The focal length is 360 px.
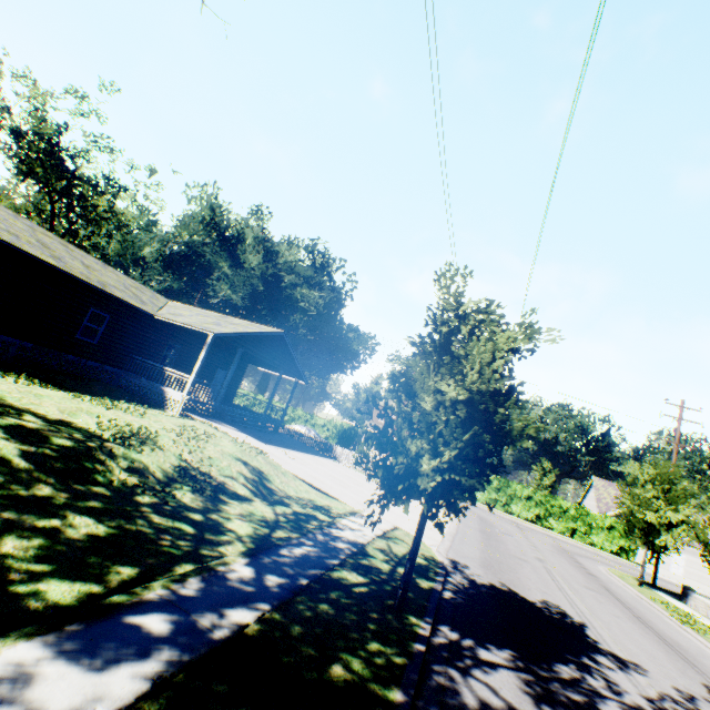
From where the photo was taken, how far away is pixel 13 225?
1564 centimetres

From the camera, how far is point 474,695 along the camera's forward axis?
4992mm

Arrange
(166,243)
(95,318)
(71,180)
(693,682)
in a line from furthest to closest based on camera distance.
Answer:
(166,243) → (71,180) → (95,318) → (693,682)

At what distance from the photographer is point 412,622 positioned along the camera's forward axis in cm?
618

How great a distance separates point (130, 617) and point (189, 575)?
1.25m

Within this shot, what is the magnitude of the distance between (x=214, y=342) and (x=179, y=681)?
20811mm

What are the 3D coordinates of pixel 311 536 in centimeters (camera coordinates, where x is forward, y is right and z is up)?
(875, -108, -447)

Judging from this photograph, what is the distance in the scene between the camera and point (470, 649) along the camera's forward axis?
20.5 feet

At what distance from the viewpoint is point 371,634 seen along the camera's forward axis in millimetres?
5371

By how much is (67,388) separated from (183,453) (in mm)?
7765

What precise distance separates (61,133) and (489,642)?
4889 centimetres

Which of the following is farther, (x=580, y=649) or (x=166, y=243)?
(x=166, y=243)

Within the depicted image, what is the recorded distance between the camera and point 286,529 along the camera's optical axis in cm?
890

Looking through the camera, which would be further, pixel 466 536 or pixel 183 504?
pixel 466 536

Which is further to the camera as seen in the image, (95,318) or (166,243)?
(166,243)

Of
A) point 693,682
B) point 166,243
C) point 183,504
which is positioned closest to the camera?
point 183,504

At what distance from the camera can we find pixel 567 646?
791cm

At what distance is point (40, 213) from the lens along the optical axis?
3666 centimetres

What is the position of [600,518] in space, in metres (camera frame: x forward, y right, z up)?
(34.69, 24.01, -15.99)

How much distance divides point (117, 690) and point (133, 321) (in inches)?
789

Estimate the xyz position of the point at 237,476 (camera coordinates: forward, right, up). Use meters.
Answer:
(10.98, -3.62, -3.76)

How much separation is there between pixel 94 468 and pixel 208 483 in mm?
2858

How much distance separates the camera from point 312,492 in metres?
14.2
